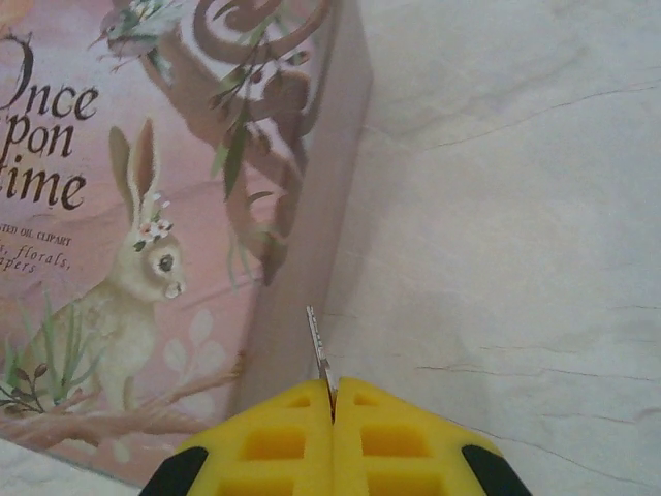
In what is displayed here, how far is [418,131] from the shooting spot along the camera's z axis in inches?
7.36

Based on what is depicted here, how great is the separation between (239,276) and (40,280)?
64mm

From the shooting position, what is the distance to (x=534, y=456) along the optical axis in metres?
0.157

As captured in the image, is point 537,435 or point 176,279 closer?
point 176,279

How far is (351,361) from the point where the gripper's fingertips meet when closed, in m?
0.087

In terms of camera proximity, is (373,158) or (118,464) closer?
(118,464)

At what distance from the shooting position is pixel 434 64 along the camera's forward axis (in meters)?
0.190

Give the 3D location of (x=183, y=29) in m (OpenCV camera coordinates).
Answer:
(-0.043, -0.066, 0.120)

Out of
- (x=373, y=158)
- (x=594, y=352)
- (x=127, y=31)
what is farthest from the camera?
(x=373, y=158)

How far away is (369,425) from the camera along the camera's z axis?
71 mm

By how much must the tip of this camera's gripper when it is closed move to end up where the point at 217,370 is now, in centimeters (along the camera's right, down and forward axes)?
(-2.9, -0.5, 0.9)

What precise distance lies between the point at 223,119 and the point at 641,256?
0.165m

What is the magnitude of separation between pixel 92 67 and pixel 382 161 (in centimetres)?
11.9

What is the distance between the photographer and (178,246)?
11.0cm

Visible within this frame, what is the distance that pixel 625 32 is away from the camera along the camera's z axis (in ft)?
0.567

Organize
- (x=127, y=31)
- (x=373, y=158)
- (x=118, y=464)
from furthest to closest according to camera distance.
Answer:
(x=373, y=158), (x=127, y=31), (x=118, y=464)

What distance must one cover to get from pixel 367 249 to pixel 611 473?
126mm

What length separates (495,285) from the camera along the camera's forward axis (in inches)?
6.67

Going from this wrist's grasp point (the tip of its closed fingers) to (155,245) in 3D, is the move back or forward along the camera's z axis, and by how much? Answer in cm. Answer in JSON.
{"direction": "forward", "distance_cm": 1.9}

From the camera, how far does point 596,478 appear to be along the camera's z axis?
0.495ft

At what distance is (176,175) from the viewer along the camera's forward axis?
114 mm

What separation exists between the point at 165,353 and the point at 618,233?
17.3cm

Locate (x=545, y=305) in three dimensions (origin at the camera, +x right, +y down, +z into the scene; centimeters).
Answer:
(8.9, 2.3, 16.4)

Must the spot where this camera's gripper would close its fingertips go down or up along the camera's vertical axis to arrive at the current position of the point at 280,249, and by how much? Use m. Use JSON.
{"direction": "up", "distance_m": 0.035}

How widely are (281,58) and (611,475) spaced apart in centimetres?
18.6

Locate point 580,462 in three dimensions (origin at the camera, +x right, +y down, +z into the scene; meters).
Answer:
(0.097, 0.081, 0.153)
